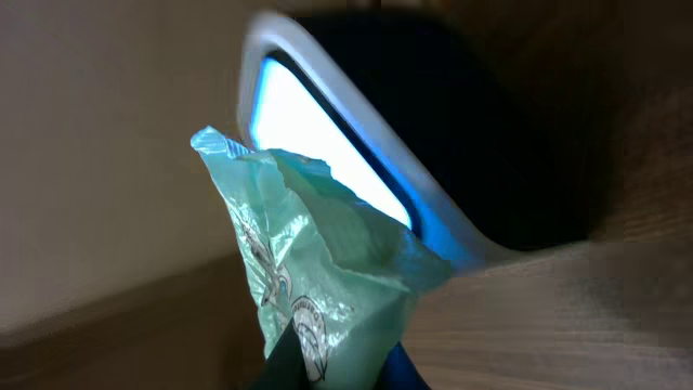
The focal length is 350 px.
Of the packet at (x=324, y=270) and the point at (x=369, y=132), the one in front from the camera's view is the packet at (x=324, y=270).
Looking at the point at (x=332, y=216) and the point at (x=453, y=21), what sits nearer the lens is the point at (x=332, y=216).
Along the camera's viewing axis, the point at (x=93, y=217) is 37.2 centimeters out.
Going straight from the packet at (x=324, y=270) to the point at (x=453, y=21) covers 13.6 centimeters.
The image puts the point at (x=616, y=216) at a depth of 11.9 centimeters.
